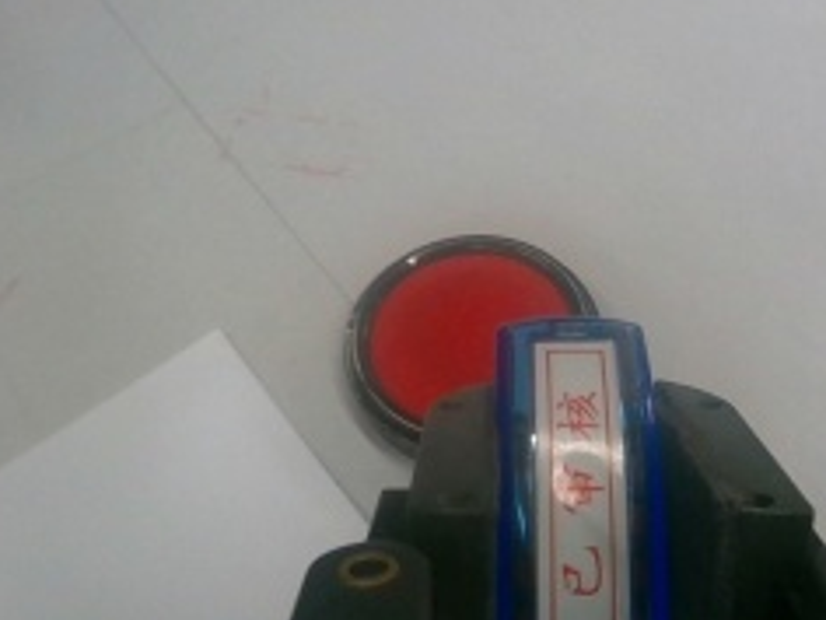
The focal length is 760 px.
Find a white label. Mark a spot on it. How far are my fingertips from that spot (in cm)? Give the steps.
Where the fingertips would meet: pixel (566, 449), depth ≈ 11.2 cm
White label: pixel (582, 548), depth ≈ 9.0 cm
Ahead = object depth − fingertip depth = 9.0 − 11.2 = -2.2 cm
Right of the fingertips ≈ 0.0 cm
Down from the fingertips ≈ 1.0 cm
Straight-line distance = √(ahead² + right² + down²) = √((-2.2)² + 0.0² + 1.0²) = 2.4 cm
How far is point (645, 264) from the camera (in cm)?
23.0
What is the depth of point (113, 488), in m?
0.200
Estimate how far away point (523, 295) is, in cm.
21.0
